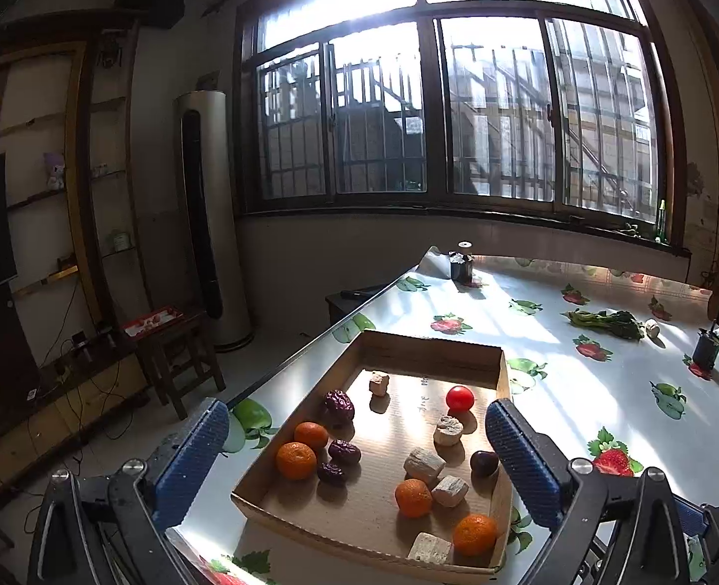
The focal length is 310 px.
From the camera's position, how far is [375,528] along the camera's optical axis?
18.8 cm

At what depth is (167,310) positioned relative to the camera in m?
1.357

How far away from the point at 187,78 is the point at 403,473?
2330 mm

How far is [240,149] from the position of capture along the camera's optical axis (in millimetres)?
1816

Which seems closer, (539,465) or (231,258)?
(539,465)

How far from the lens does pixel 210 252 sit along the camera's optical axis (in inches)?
66.65

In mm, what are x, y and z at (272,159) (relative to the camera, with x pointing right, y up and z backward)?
(-609, 945, -1970)

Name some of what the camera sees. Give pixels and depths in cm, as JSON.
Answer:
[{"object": "dark chestnut", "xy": [484, 462], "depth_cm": 22.2}, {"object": "red tomato", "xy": [459, 397], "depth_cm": 30.5}, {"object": "shallow cardboard tray", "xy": [429, 349], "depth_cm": 40.6}]

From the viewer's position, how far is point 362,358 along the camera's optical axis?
427 millimetres

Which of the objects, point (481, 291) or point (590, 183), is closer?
point (481, 291)

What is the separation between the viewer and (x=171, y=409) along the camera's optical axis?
1.313 meters

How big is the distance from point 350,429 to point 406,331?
0.240 m

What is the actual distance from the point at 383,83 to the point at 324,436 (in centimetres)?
173.3

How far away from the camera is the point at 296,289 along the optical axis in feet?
6.401

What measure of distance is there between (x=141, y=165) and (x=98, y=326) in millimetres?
984

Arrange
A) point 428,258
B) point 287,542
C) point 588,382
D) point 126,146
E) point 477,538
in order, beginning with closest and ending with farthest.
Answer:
point 477,538 → point 287,542 → point 588,382 → point 428,258 → point 126,146

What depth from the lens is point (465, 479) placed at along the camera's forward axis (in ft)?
0.741

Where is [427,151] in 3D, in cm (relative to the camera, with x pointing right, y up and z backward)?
(35.1, 72.9, -144.1)
